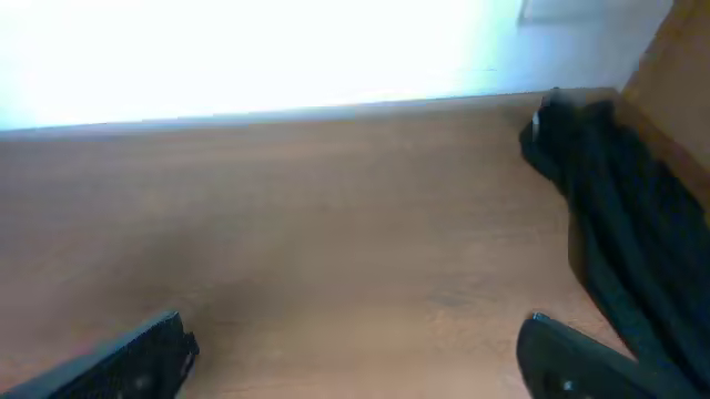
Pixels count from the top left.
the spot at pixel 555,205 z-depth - 49cm
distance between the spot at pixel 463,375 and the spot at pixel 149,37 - 65cm
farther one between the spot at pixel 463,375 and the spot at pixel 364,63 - the spot at pixel 364,63
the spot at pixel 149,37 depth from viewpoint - 57cm
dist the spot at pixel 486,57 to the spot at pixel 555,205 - 31cm
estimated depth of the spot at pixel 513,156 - 57cm
